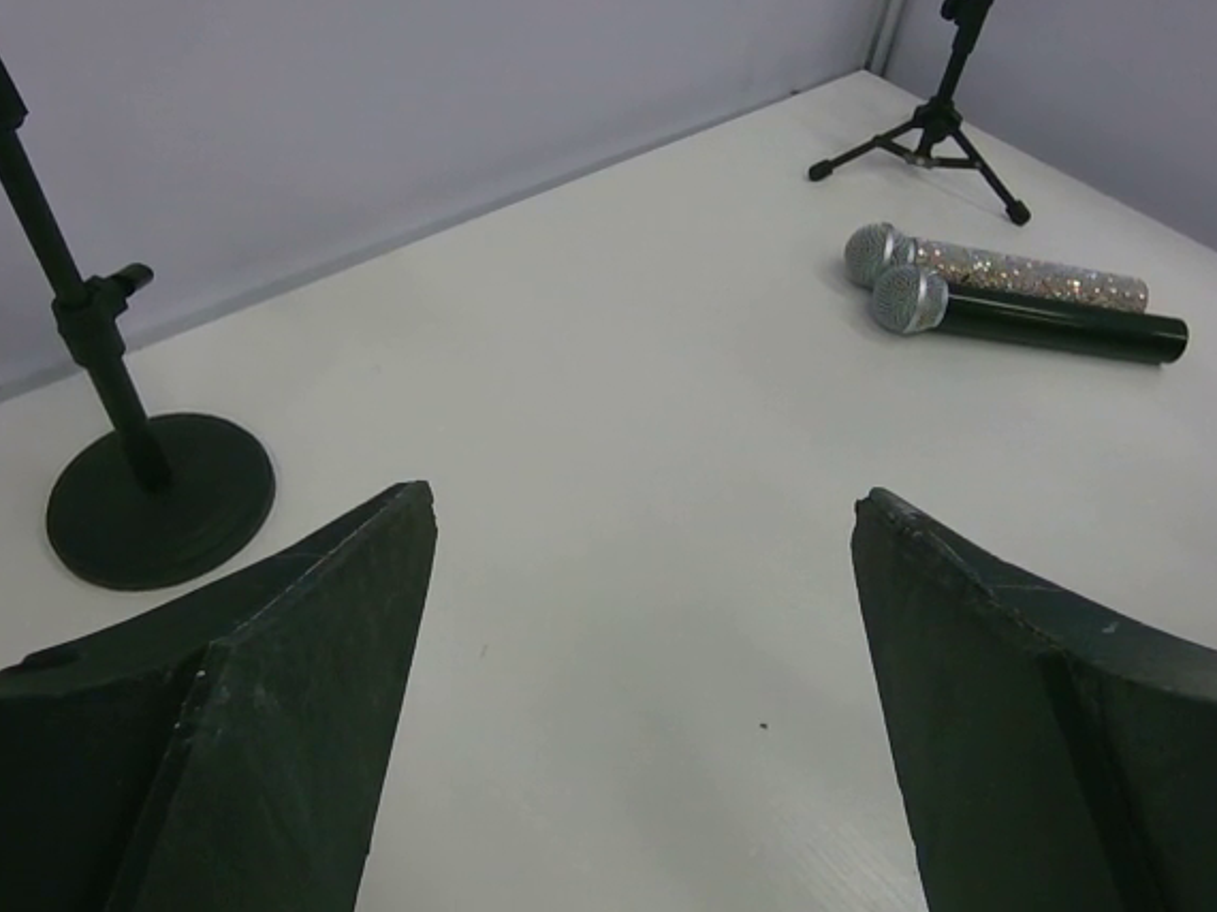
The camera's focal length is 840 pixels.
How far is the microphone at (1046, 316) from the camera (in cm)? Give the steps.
Real size ≈ 23.1 cm
Edges: (873, 296), (1187, 333)
Size in the image = √((1187 - 873)² + (333 - 296)²) = 316 px
Depth = focal length · real size / size in the image = 840 · 23.1 / 316 = 61.4 cm
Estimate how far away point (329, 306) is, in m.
0.592
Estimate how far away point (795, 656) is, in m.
0.438
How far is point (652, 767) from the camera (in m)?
0.392
